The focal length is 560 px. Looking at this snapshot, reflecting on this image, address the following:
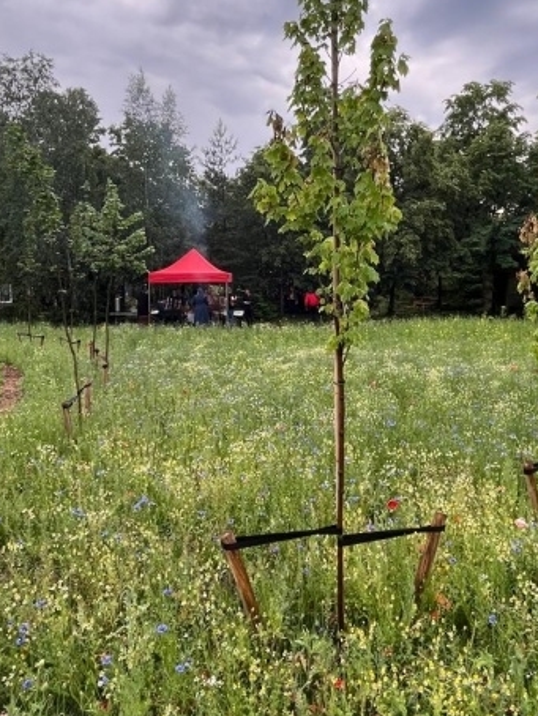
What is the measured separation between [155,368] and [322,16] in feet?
28.1

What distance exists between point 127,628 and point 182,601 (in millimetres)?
302

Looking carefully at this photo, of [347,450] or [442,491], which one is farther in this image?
[347,450]

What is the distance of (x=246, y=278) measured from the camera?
3078cm

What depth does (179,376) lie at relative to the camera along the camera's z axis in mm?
9928

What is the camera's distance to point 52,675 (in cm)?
291

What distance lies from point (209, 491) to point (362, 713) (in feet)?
7.53

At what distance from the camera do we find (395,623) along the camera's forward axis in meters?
2.98

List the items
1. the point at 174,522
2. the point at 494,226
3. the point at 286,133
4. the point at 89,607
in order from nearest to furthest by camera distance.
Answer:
the point at 286,133 → the point at 89,607 → the point at 174,522 → the point at 494,226

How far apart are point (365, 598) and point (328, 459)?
2067 mm

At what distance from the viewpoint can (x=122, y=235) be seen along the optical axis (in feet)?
33.1

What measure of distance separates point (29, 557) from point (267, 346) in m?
10.2

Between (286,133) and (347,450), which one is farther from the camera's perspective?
(347,450)

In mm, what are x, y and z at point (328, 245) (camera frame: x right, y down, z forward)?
(310, -579, 2777)

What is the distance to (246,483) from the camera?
4.72 m

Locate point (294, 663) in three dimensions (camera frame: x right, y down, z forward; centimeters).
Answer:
(13, 142, 278)

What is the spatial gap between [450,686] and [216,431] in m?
4.10

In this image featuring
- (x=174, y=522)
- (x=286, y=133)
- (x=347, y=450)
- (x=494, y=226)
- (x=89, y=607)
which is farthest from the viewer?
(x=494, y=226)

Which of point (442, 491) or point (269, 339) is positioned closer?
point (442, 491)

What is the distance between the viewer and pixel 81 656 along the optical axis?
2980 mm

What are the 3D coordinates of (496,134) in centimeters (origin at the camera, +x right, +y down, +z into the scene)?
(1186, -1168, 2754)

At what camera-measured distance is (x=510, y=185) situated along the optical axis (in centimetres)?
2802

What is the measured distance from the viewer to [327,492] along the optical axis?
4.50 metres
